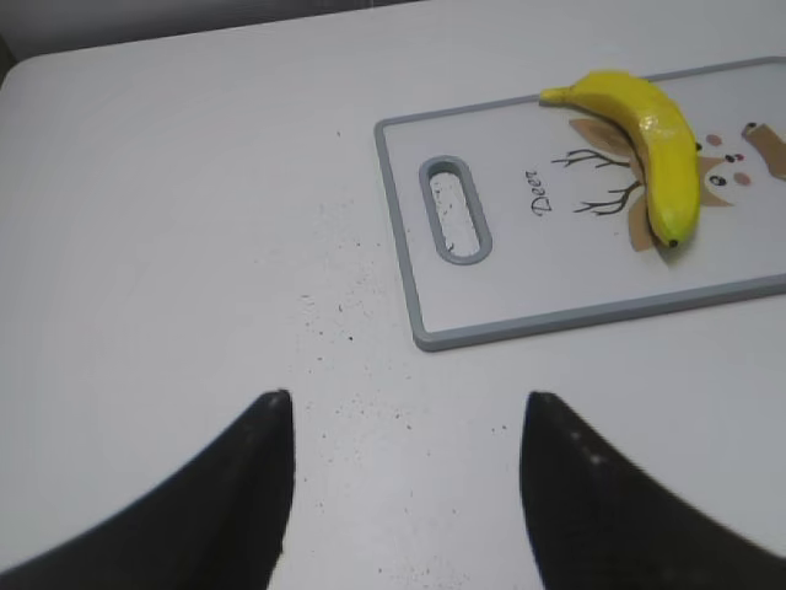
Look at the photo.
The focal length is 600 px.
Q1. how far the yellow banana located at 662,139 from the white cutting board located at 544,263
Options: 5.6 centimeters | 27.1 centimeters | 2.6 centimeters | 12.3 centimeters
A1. 12.3 centimeters

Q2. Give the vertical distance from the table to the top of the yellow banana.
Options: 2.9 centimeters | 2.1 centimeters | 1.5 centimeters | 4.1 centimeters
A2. 4.1 centimeters

